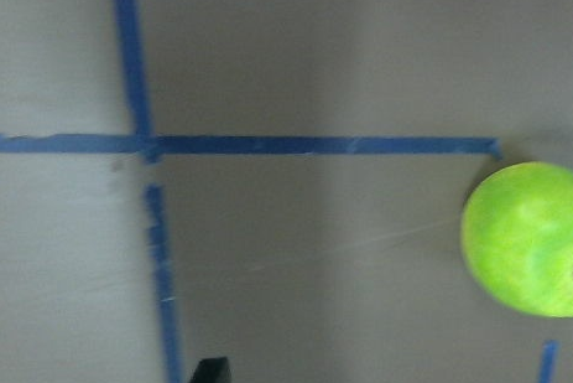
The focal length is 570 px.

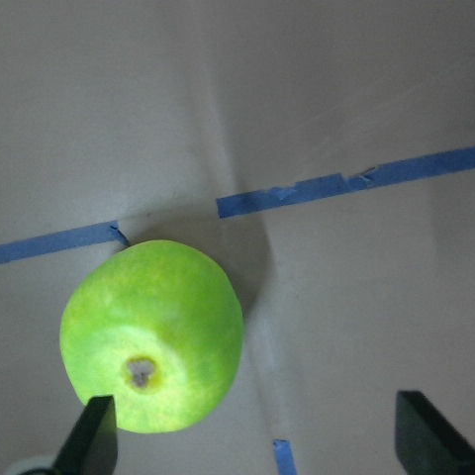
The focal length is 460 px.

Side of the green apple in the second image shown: left.
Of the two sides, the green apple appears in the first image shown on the right.
